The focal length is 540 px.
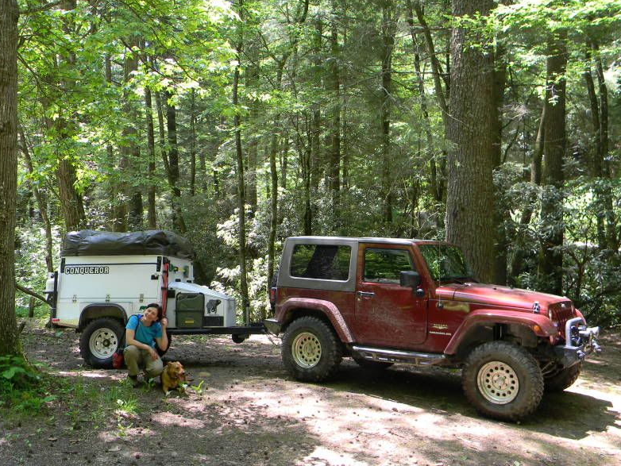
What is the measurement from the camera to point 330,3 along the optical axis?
657 inches

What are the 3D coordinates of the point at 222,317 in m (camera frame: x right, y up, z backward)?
(-1.49, -1.44, -9.08)

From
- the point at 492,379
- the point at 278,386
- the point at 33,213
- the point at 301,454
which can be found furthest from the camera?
the point at 33,213

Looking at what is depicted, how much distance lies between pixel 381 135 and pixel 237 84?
4.59 meters

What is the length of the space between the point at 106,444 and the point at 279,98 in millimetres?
10406

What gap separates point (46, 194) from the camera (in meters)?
21.5

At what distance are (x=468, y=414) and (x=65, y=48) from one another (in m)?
9.27

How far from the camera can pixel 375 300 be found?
7.48 metres

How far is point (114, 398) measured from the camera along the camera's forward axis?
6.34m

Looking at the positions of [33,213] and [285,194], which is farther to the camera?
[33,213]

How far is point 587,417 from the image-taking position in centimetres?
667

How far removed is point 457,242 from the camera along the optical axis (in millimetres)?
10027

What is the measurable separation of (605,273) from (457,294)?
8834 mm

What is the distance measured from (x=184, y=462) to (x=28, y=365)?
256 cm

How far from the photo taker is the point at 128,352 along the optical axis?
280 inches

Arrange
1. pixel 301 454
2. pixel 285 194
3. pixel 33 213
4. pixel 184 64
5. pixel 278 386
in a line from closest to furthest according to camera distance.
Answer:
pixel 301 454 → pixel 278 386 → pixel 184 64 → pixel 285 194 → pixel 33 213

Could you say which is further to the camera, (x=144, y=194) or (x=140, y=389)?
(x=144, y=194)

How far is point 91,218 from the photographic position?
69.2ft

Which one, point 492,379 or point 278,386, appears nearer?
point 492,379

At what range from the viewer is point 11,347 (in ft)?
20.1

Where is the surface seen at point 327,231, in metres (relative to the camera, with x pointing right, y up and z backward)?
(0.54, 0.05, -16.96)

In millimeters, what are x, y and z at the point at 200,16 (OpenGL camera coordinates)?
(-2051, 4043, -10008)

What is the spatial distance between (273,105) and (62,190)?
5989mm
